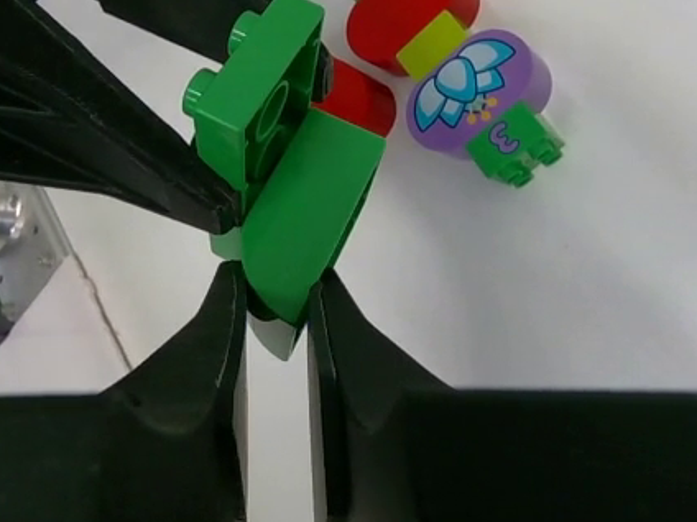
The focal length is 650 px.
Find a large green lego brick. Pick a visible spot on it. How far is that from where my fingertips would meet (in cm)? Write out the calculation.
Where the fingertips would meet: pixel (281, 279), depth ≈ 14.9 cm
Large green lego brick: pixel (301, 219), depth ≈ 13.1 cm
Forward = object depth - fingertip depth = 13.1 - 14.9 = -1.8 cm
Right of the fingertips ≈ 0.4 cm
Down from the fingertips ≈ -1.5 cm
Straight-line distance = √(forward² + right² + down²) = √((-1.8)² + 0.4² + (-1.5)²) = 2.4 cm
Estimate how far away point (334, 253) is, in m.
0.134
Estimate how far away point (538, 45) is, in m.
0.303
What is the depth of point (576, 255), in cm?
28.3
